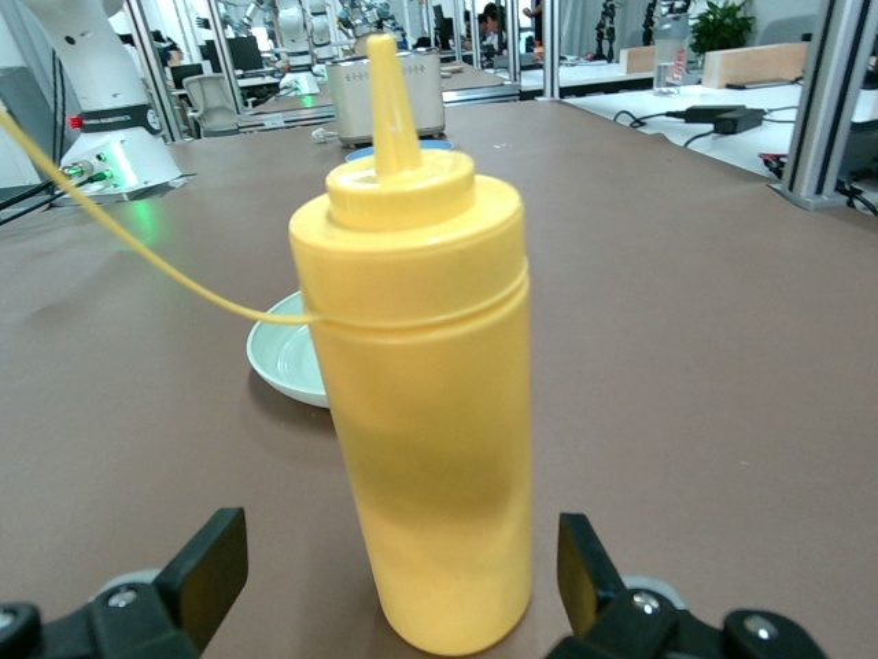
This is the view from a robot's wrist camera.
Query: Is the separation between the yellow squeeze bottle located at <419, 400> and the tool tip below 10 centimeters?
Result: Yes.
